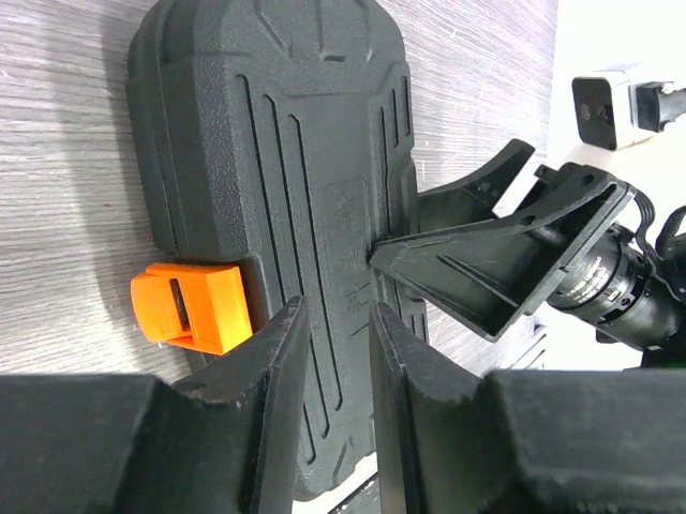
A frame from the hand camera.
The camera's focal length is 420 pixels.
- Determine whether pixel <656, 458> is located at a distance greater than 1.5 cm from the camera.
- Yep.
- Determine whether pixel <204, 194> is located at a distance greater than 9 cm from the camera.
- Yep.
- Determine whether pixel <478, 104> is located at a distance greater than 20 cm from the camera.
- Yep.
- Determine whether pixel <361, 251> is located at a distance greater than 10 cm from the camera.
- Yep.
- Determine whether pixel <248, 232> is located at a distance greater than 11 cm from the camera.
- Yep.
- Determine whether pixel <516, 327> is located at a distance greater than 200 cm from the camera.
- Nope.
